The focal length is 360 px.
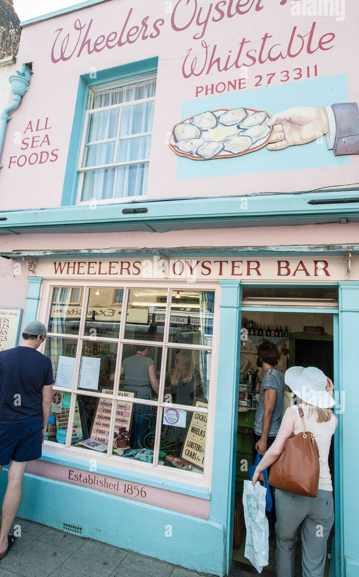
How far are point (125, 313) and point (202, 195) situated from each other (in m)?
1.68

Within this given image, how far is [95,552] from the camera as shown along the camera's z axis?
3577 mm

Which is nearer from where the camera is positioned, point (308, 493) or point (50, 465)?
point (308, 493)

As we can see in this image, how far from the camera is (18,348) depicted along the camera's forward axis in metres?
3.56

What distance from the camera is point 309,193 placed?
352 centimetres

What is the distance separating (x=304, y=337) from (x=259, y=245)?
3.61 m

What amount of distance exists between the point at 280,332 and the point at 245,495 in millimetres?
4065

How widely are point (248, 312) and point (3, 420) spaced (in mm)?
4653

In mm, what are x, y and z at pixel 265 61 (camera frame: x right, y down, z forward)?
(989, -2621, 4166)

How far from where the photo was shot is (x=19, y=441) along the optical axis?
3.48 m

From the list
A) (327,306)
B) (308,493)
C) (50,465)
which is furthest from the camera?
(50,465)

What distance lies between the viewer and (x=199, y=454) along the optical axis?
3.76m

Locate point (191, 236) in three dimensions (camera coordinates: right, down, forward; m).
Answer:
(0.13, -0.58, 4.02)

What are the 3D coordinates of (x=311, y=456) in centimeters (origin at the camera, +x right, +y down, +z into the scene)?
(101, 128, 273)

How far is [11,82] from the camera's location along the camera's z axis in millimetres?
5480

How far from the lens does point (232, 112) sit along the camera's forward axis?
4167mm

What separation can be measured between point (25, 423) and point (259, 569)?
8.21ft

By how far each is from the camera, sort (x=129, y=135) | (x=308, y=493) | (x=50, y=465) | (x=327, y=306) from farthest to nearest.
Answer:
(x=129, y=135) → (x=50, y=465) → (x=327, y=306) → (x=308, y=493)

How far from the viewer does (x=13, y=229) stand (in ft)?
16.0

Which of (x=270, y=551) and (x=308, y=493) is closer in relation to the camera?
(x=308, y=493)

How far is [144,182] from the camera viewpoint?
4753mm

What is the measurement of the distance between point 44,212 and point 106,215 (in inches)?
39.5

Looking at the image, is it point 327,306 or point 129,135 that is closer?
point 327,306
